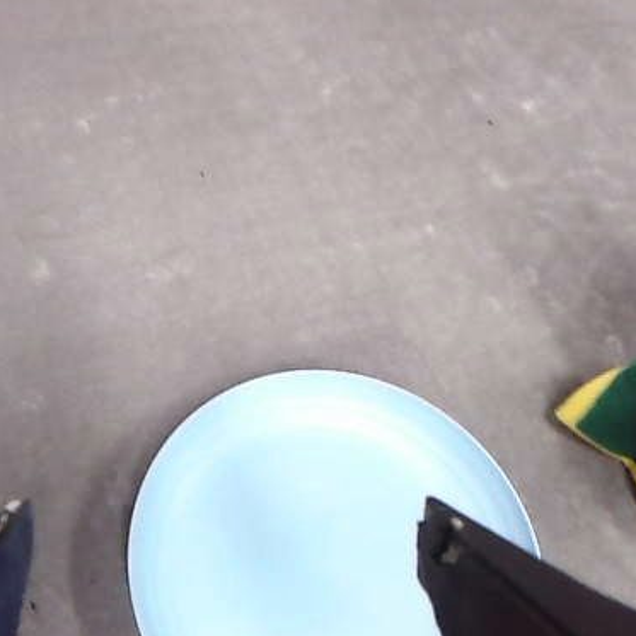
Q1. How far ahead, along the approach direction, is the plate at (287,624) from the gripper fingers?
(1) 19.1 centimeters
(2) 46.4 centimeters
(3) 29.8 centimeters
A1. (1) 19.1 centimeters

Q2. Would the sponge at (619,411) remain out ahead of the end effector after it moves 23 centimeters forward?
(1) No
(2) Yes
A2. (2) Yes

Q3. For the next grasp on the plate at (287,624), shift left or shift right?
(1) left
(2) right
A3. (2) right

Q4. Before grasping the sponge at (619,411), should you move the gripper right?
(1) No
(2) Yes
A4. (2) Yes

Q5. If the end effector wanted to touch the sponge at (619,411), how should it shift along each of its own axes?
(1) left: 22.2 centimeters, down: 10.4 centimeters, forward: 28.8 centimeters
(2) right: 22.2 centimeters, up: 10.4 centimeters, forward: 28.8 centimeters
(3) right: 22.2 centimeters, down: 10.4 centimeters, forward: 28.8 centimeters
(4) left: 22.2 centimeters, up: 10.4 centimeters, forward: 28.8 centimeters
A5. (3) right: 22.2 centimeters, down: 10.4 centimeters, forward: 28.8 centimeters

